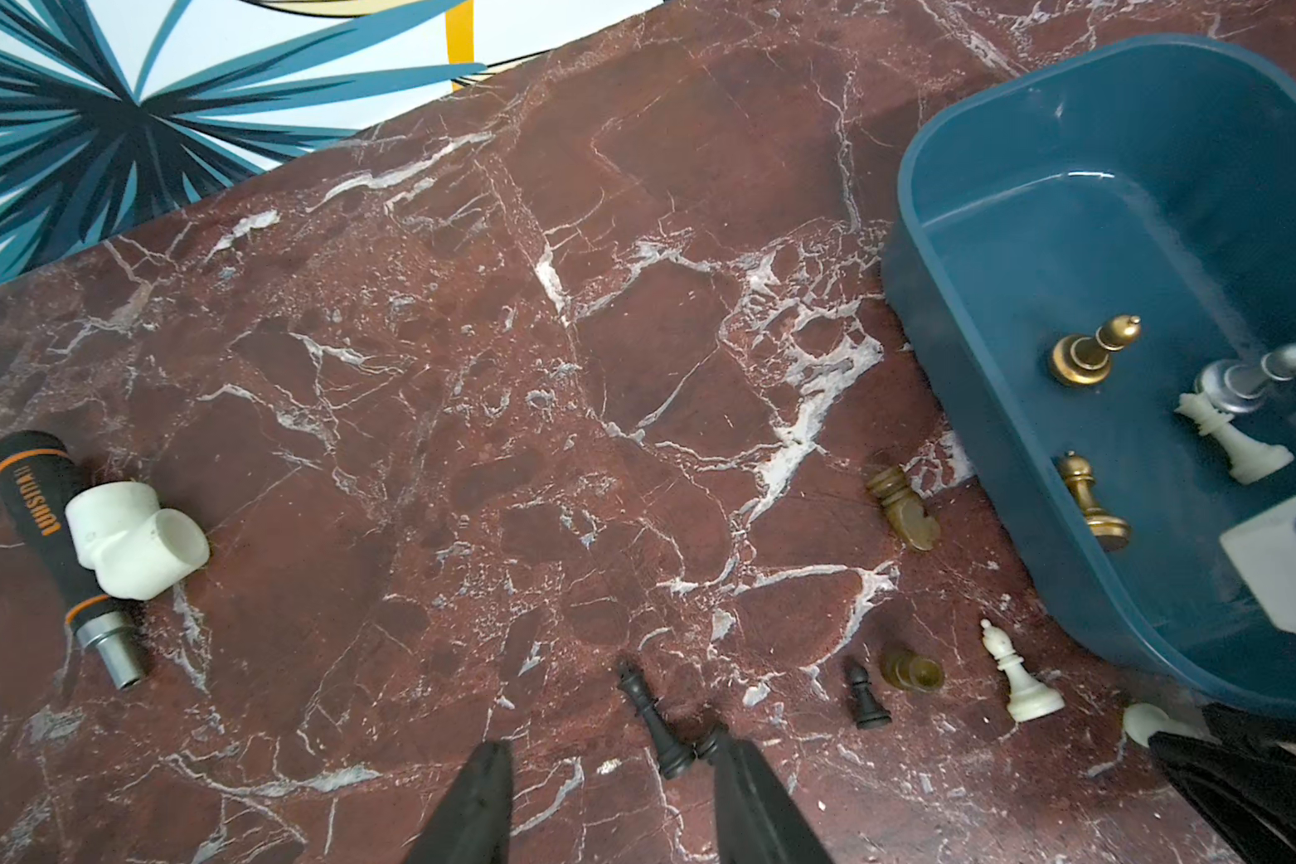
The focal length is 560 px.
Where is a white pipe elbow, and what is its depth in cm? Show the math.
Pixel: (140, 537)
Opposite edges: (99, 485), (168, 588)
Span in the image = √((168 − 99)² + (588 − 485)²) = 124 px
Physical span ≈ 6.3 cm
Distance = focal length × physical span / span in the image = 560 × 6.3 / 124 = 28.5 cm
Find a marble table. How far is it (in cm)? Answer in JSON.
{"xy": [419, 384], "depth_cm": 32.2}
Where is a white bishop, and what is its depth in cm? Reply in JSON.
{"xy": [1016, 676], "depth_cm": 23.3}
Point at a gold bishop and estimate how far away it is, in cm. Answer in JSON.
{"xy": [1091, 353], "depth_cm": 25.8}
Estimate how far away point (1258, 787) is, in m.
0.17
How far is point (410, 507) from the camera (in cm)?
30.2
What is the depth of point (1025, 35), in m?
0.33
